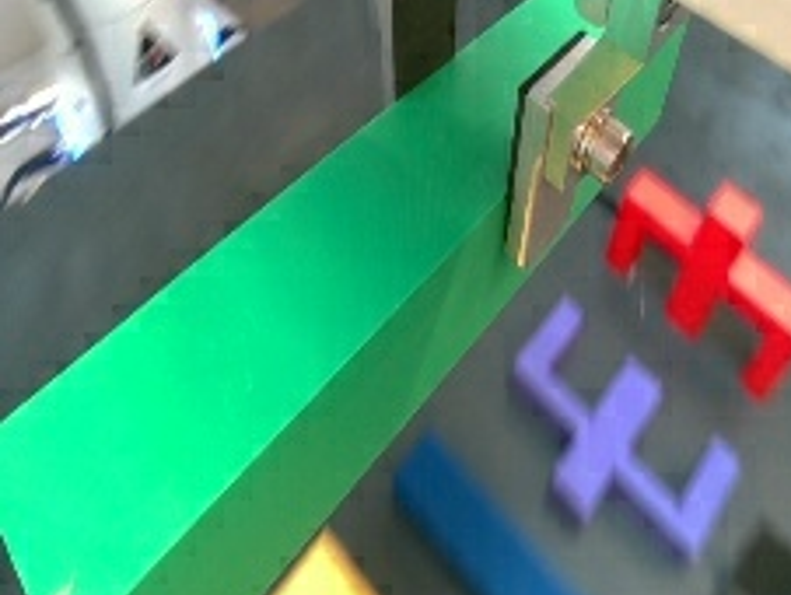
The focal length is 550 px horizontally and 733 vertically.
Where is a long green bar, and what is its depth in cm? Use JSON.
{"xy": [152, 495], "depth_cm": 8.9}
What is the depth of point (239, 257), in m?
0.114
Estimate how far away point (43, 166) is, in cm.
49.1
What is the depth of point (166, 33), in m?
0.462
